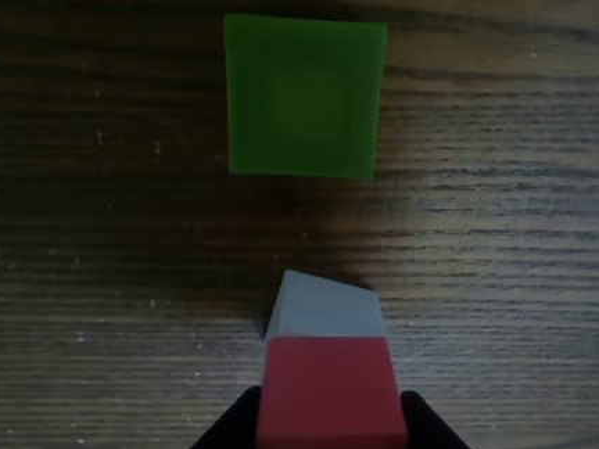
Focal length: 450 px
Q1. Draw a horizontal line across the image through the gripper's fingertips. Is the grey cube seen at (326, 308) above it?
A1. Yes.

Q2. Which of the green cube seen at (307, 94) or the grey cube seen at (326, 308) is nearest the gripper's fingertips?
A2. My pick is the grey cube.

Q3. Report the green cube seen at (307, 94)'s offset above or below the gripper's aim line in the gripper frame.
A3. You'd move 65 mm up.

